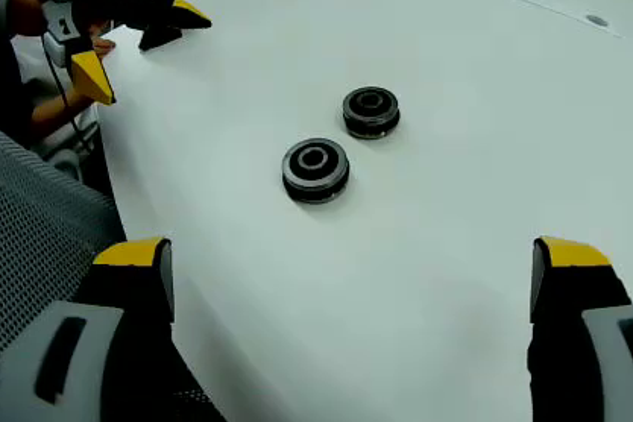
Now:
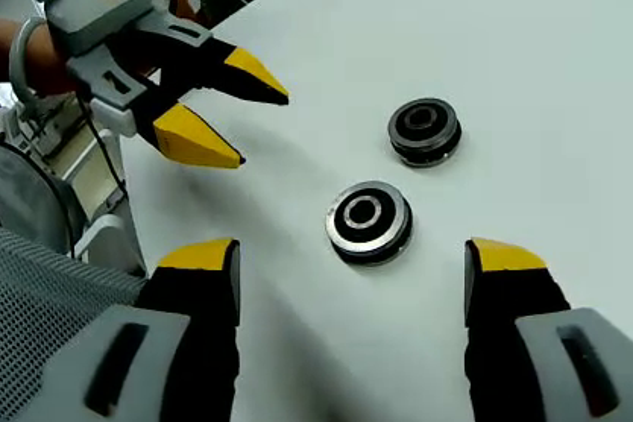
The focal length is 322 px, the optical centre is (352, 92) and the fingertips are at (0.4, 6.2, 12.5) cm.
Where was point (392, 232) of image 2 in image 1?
[332, 177]
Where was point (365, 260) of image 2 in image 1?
[306, 196]
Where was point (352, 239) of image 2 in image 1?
[301, 176]
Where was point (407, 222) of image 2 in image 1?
[345, 173]
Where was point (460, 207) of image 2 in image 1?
[394, 173]
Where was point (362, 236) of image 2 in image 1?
[308, 175]
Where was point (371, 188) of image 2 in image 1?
[323, 143]
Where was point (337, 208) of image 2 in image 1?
[294, 152]
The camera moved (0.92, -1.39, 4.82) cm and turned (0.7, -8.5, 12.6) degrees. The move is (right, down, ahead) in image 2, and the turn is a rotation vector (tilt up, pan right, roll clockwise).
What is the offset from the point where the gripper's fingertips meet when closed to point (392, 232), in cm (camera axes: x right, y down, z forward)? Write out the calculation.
Same point in image 1: (332, 177)
Lens distortion: too large to triangulate
Estimated depth ≈ 13.6 cm
Right of the camera ≈ 1.8 cm
Down from the camera ≈ 6.4 cm
Offset = (right, down, depth) - fingertips = (1.8, 6.4, 13.6) - (0.4, 6.2, 12.5) = (1.4, 0.2, 1.1) cm
If I closed now, would that point be between the fingertips? maybe
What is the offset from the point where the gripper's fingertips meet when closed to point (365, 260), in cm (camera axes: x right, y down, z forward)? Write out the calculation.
Same point in image 1: (306, 196)
Lens distortion: too large to triangulate
Estimated depth ≈ 13.9 cm
Right of the camera ≈ 0.6 cm
Down from the camera ≈ 8.0 cm
Offset = (right, down, depth) - fingertips = (0.6, 8.0, 13.9) - (0.4, 6.2, 12.5) = (0.2, 1.8, 1.4) cm
If I closed now, would that point be between the fingertips? no
